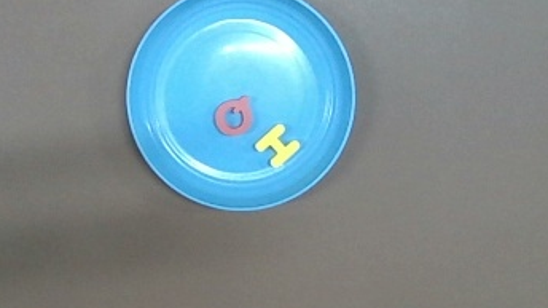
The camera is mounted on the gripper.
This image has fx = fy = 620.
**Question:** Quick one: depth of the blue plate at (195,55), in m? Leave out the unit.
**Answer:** 0.55

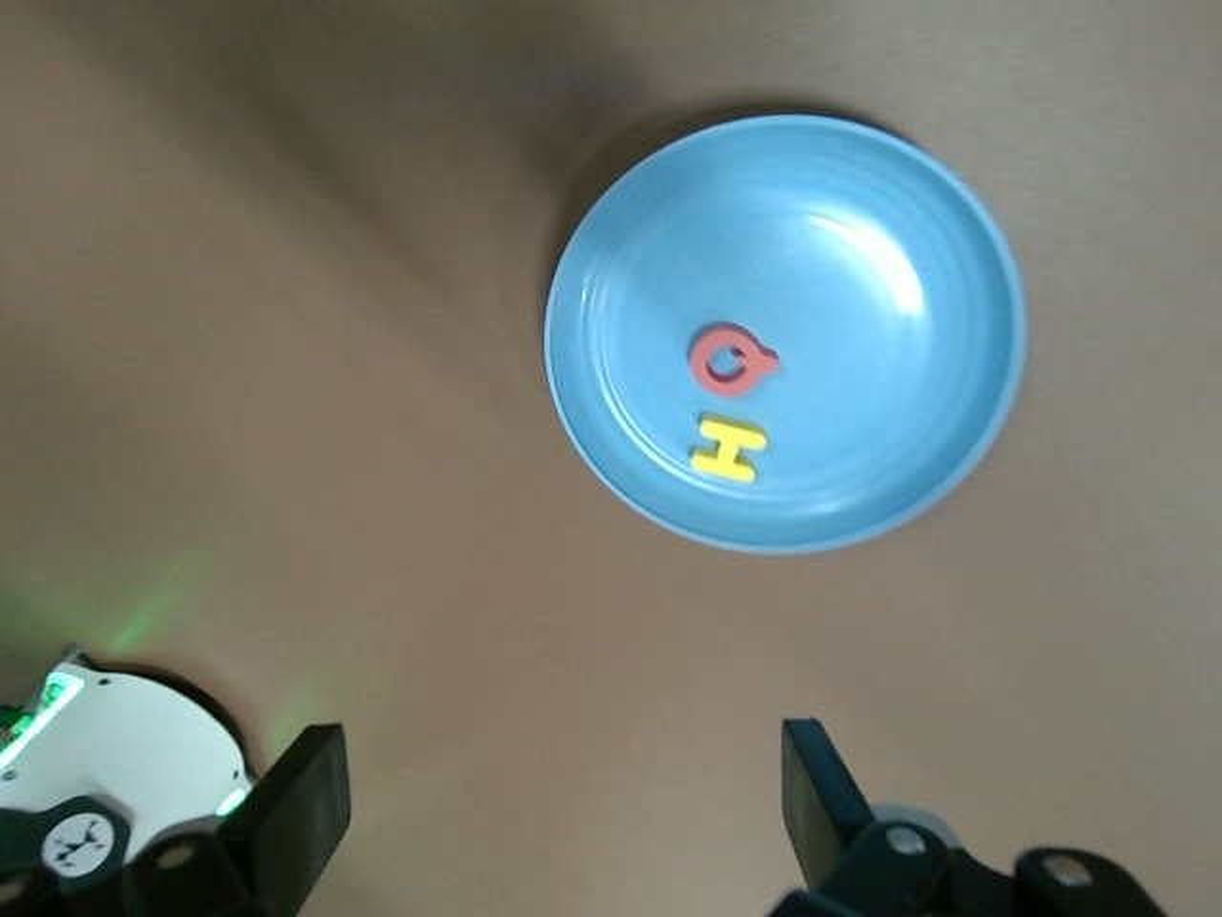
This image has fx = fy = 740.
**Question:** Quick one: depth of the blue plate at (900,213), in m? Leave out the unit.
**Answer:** 0.29

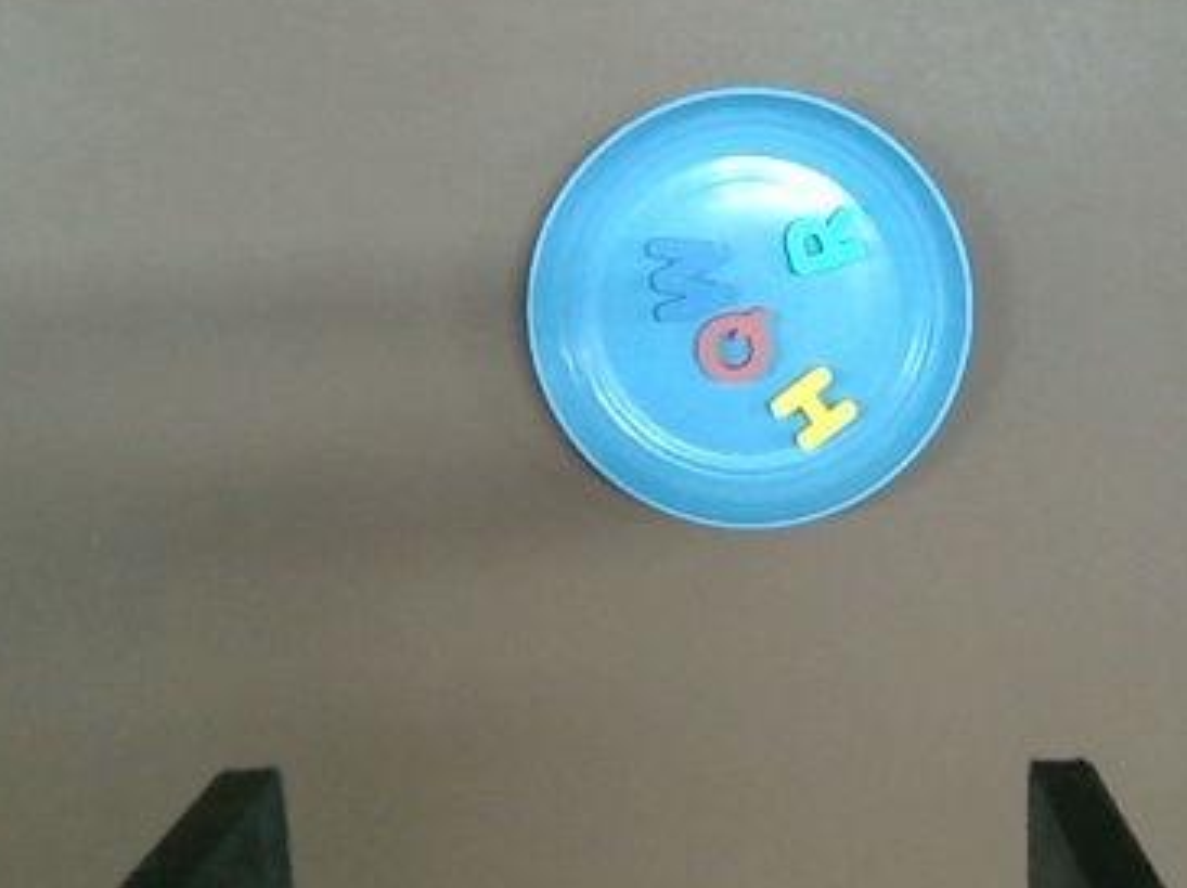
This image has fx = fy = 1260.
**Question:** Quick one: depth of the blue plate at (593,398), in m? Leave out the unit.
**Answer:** 0.57

